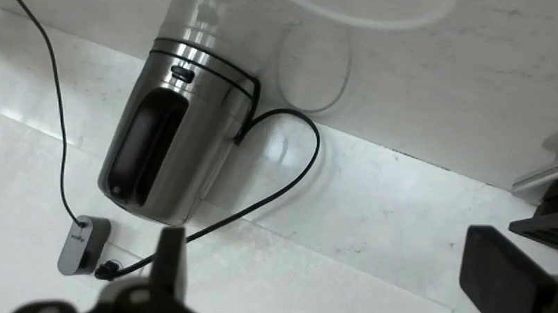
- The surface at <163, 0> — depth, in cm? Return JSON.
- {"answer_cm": 44.8}
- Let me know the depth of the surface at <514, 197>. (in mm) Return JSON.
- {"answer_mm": 621}
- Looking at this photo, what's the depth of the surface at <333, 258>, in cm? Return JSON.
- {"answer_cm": 64.4}
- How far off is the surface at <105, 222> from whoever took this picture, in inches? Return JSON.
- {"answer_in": 26.9}
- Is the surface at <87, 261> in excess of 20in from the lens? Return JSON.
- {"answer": true}
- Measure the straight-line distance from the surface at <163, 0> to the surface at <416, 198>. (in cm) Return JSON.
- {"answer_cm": 37.7}
